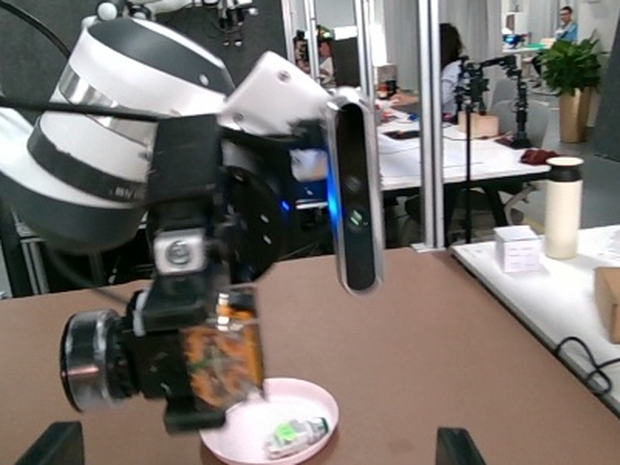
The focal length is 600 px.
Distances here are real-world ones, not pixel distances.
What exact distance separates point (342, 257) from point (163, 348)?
0.108 metres

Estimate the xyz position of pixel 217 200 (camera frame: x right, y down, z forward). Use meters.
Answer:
(-0.049, -0.017, 0.313)

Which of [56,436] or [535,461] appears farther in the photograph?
[535,461]

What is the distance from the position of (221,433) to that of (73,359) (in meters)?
0.508

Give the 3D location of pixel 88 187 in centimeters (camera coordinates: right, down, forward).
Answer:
(-14.0, -2.8, 37.6)

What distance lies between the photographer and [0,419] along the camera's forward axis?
34.41 inches

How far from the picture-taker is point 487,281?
1.182 metres

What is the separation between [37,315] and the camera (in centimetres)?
121.4

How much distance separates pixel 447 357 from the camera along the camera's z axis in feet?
3.089

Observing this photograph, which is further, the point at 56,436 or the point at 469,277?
the point at 469,277

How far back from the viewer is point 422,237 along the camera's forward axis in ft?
4.533

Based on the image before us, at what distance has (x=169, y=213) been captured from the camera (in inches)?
12.29

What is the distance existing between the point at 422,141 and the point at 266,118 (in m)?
0.986

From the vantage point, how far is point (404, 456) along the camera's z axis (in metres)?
0.735

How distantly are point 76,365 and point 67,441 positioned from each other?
0.635 feet

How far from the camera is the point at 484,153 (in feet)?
7.577

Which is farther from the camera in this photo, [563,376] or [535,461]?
[563,376]

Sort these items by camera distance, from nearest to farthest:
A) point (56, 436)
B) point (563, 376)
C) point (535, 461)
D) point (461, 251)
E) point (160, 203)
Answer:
1. point (56, 436)
2. point (160, 203)
3. point (535, 461)
4. point (563, 376)
5. point (461, 251)

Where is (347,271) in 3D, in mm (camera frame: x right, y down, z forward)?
(21, 22, 338)

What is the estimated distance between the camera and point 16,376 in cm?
99.2

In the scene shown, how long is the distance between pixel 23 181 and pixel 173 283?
0.147 metres

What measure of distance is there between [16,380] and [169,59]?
809 mm

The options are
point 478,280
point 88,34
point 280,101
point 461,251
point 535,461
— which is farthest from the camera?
point 461,251
